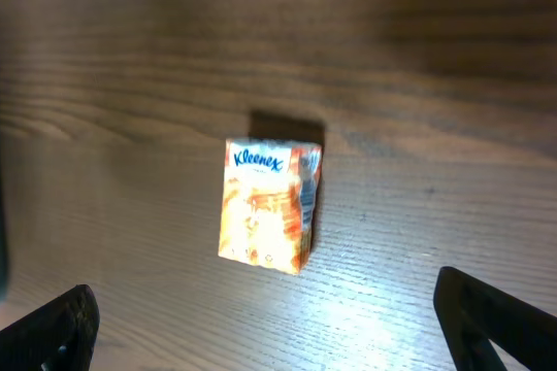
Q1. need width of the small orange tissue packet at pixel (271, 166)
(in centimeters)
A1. 5.2 cm

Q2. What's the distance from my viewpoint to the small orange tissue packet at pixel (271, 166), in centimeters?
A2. 18.0 cm

